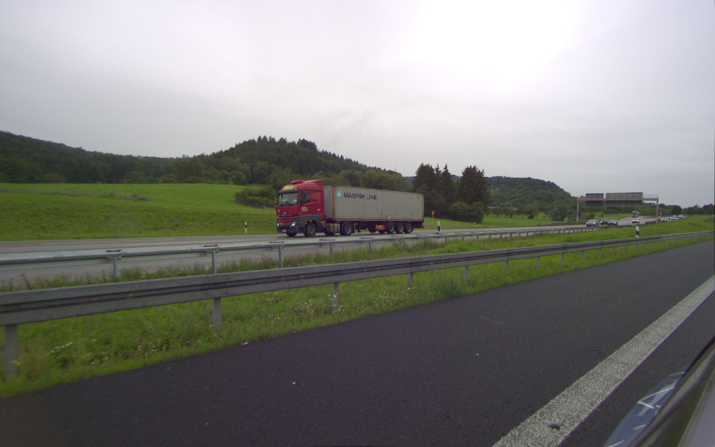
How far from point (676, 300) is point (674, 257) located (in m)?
11.6

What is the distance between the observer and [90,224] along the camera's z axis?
2522 cm

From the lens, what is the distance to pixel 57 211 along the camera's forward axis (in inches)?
999

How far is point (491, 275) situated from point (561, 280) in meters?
1.75

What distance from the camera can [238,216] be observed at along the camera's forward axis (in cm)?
3450

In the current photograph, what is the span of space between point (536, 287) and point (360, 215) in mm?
21369

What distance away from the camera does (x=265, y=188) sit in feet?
193

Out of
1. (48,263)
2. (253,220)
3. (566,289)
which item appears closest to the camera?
(48,263)

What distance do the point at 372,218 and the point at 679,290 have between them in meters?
23.1

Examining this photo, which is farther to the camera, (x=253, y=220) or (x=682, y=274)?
(x=253, y=220)

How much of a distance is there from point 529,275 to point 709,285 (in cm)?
390

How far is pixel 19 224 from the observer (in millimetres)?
22640

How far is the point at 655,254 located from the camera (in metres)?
16.8

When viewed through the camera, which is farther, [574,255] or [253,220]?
[253,220]

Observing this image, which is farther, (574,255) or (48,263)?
(574,255)

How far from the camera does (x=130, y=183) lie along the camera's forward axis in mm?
67152

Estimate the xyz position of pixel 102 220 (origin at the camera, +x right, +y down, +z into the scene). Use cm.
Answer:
(-1771, 7, 2622)

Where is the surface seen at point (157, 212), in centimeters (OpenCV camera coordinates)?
(-1584, -49, 2998)

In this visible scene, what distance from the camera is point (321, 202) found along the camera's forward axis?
26.4m

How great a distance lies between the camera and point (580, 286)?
8.57m

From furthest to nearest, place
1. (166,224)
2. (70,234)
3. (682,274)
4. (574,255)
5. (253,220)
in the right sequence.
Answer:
(253,220)
(166,224)
(70,234)
(574,255)
(682,274)

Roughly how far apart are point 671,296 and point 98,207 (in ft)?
107

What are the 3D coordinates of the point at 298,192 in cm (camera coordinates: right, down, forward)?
(-400, -192, 2740)
